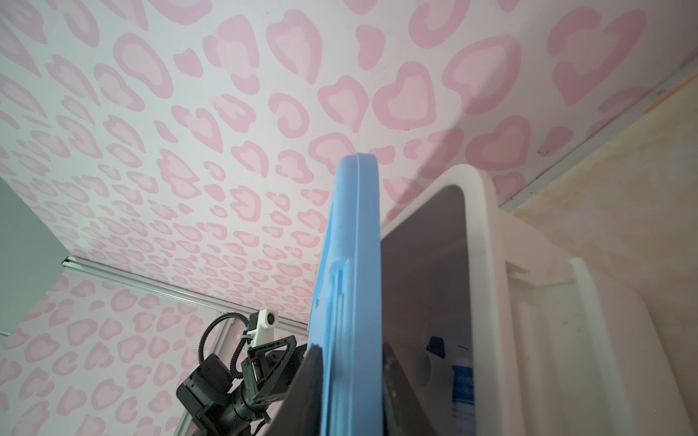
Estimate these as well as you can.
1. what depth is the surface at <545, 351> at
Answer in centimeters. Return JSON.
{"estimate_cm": 10.2}
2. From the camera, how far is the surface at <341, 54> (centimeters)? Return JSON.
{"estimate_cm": 25.9}
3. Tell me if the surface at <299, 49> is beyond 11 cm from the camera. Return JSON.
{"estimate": true}
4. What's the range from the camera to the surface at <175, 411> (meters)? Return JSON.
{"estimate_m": 0.743}
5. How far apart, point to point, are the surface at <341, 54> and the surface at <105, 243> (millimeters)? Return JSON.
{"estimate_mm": 892}
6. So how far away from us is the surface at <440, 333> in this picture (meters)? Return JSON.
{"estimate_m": 0.370}
